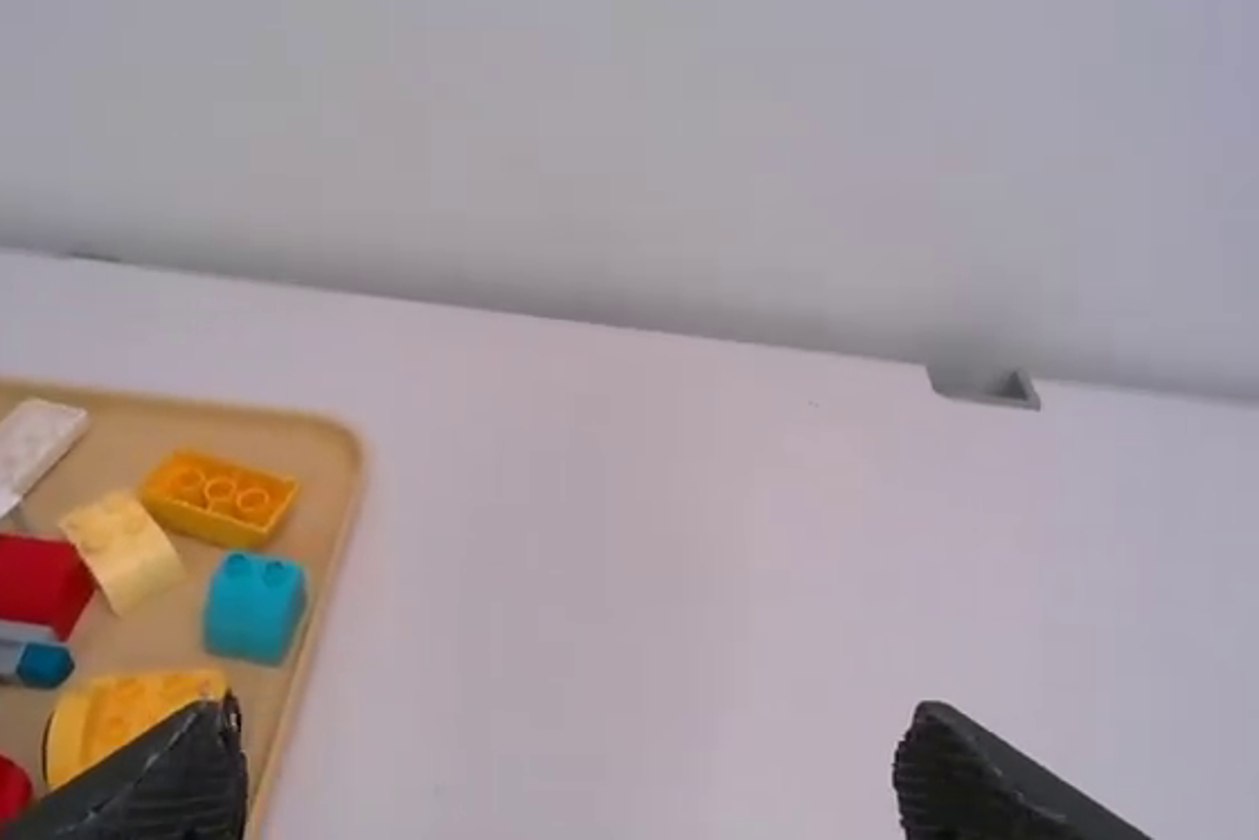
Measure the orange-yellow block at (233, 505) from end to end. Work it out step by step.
Real size ≈ 6.4 cm
Endpoints: (147, 479), (280, 520)
Size in the image = √((280 - 147)² + (520 - 479)²) = 139 px
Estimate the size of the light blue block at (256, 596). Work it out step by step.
Real size ≈ 4.2 cm
Endpoints: (244, 657), (265, 556)
Size in the image = √((265 - 244)² + (657 - 556)²) = 103 px
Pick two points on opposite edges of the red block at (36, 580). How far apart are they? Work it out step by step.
Real size ≈ 3.1 cm
Endpoints: (25, 620), (47, 542)
Size in the image = √((47 - 25)² + (620 - 542)²) = 81 px
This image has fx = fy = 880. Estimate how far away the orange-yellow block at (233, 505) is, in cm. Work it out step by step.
Distance from the camera = focal length × real size / size in the image = 880 × 6.4 / 139 = 40.5 cm
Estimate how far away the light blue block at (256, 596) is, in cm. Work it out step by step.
Distance from the camera = focal length × real size / size in the image = 880 × 4.2 / 103 = 35.9 cm
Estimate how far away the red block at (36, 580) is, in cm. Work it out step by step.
Distance from the camera = focal length × real size / size in the image = 880 × 3.1 / 81 = 33.7 cm
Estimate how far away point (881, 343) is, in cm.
57.5
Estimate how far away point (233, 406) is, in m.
0.454
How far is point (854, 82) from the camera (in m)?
0.468
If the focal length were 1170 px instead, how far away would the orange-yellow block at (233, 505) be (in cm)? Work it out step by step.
Distance from the camera = focal length × real size / size in the image = 1170 × 6.4 / 139 = 53.9 cm
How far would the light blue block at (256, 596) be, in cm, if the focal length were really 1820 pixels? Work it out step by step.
Distance from the camera = focal length × real size / size in the image = 1820 × 4.2 / 103 = 74.2 cm
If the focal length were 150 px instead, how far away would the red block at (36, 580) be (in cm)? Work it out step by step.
Distance from the camera = focal length × real size / size in the image = 150 × 3.1 / 81 = 5.7 cm
